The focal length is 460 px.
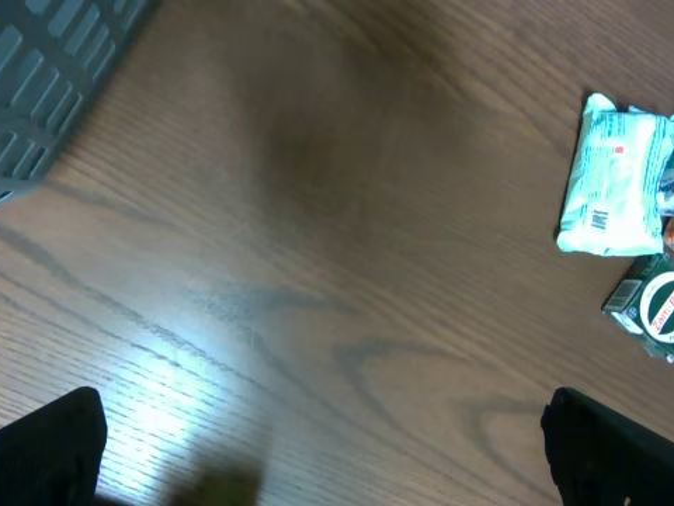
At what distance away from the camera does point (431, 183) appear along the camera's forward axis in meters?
0.353

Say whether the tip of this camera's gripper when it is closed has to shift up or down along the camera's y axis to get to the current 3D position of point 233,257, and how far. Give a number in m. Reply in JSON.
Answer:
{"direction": "up", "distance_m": 0.030}

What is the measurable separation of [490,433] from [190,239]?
0.277 m

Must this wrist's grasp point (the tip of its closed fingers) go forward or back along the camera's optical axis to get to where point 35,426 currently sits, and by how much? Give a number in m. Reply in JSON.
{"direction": "back", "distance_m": 0.019}

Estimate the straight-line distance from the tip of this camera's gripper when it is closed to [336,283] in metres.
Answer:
0.246

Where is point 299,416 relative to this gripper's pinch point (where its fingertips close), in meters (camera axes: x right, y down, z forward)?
(-0.024, 0.088, 0.242)

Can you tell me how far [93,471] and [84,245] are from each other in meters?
0.253

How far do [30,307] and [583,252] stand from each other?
1.375 feet

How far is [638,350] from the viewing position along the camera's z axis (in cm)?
38.9

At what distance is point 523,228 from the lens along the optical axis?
0.368 m

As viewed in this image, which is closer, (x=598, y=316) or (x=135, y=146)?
(x=135, y=146)

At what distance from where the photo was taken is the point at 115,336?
312 mm

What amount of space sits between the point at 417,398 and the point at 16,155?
12.27 inches

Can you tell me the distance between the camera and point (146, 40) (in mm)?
312

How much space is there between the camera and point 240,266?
0.327m

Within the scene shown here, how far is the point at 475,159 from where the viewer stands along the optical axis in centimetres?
35.9

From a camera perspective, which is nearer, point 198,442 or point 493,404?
point 198,442

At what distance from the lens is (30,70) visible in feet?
0.680

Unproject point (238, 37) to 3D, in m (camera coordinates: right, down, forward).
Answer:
(-0.071, -0.155, 0.324)

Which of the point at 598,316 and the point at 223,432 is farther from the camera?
the point at 598,316

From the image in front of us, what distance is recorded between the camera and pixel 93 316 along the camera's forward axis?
31.0 centimetres

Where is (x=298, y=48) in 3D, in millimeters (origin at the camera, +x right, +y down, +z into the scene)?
(-28, -150, 332)

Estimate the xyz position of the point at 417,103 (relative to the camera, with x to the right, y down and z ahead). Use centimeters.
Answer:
(6.1, -11.4, 35.0)

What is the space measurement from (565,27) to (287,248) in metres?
0.287

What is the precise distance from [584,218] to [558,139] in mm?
69
